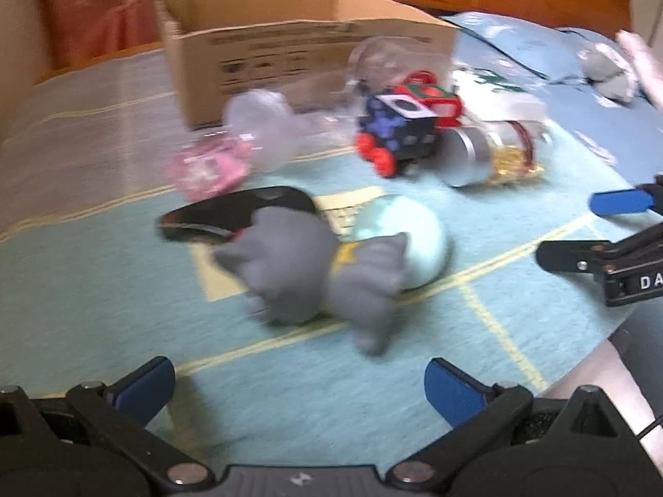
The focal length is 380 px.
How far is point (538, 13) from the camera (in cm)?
103.3
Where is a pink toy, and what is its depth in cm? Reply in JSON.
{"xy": [211, 166], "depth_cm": 20.3}
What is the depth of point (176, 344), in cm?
15.8
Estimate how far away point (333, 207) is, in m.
0.22
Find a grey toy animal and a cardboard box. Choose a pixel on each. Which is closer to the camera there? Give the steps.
Grey toy animal: at (292, 262), depth ~ 13.8 cm
Cardboard box: at (234, 41), depth ~ 22.2 cm
Comparison: 13.8 < 22.2
Answer: grey toy animal
